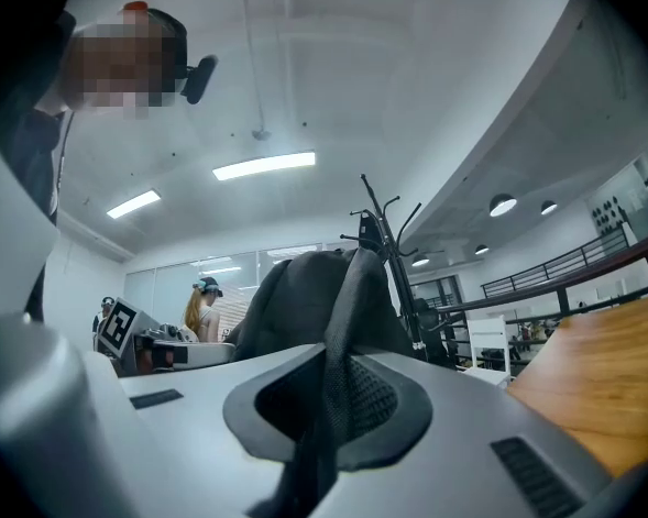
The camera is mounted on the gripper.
closer to camera (the spot at (295, 156) vs the spot at (344, 196))	the spot at (295, 156)
closer to camera (the spot at (189, 290) vs the spot at (197, 222))	the spot at (189, 290)
closer to camera (the spot at (307, 224) vs the spot at (397, 189))	the spot at (397, 189)
the spot at (211, 193) z distance from camera	2.50 m
distance from the spot at (197, 222) to the spot at (189, 290)	1.30 m
